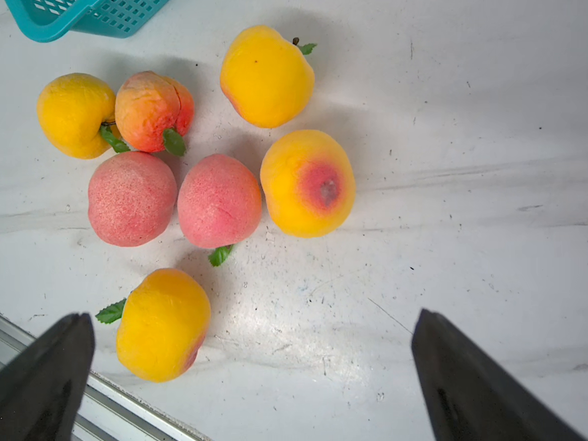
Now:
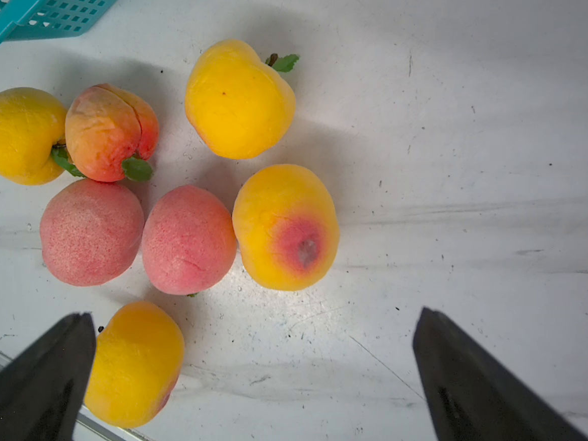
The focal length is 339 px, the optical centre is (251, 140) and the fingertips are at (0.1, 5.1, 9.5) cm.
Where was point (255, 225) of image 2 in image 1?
[281, 170]
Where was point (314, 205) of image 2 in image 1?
[333, 154]
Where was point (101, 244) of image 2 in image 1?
[142, 200]
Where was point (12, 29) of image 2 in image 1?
[84, 15]
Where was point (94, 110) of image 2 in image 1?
[143, 85]
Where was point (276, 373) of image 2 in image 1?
[298, 339]
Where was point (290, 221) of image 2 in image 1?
[313, 164]
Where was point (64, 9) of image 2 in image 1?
[122, 8]
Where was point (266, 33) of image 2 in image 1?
[287, 29]
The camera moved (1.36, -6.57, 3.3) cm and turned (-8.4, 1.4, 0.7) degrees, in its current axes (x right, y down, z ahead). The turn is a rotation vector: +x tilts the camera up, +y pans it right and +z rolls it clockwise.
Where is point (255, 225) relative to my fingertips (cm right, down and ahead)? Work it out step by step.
In image 1: (281, 170)
Lens distortion: small
Corrected for the turn = (281, 170) rotated by (8.4, -1.4, -0.7) degrees = (273, 120)
Parallax in y = 120 - 225 = -105 px
Pixels from centre = 120 - 140 = -20 px
Depth = (focal length · move down - pixels from centre · move ahead) / parallax = (339 · (-6.57) - (-20) · 3.3) / (-105) = (-2227.23 - (-66)) / (-105) = -2161.23 / (-105) = 20.6 cm
Right of the camera ≈ 0.2 cm
Down from the camera ≈ 4.8 cm
From the fingertips = (right, down, depth) - fingertips = (0.2, 4.8, 20.6) - (0.1, 5.1, 9.5) = (0.1, -0.3, 11.1) cm
If I closed now, would that point be between the fingertips? no
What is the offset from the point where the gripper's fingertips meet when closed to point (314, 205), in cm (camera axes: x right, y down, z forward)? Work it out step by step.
In image 1: (333, 154)
Lens distortion: small
Corrected for the turn = (333, 154) rotated by (8.4, -1.4, -0.7) degrees = (325, 103)
Parallax in y = 103 - 205 = -102 px
Pixels from centre = 103 - 140 = -37 px
Depth = (focal length · move down - pixels from centre · move ahead) / parallax = (339 · (-6.57) - (-37) · 3.3) / (-102) = (-2227.23 - (-122.1)) / (-102) = -2105.13 / (-102) = 20.6 cm
Right of the camera ≈ 3.9 cm
Down from the camera ≈ 3.7 cm
From the fingertips = (right, down, depth) - fingertips = (3.9, 3.7, 20.6) - (0.1, 5.1, 9.5) = (3.8, -1.4, 11.1) cm
If I closed now, would that point be between the fingertips? no
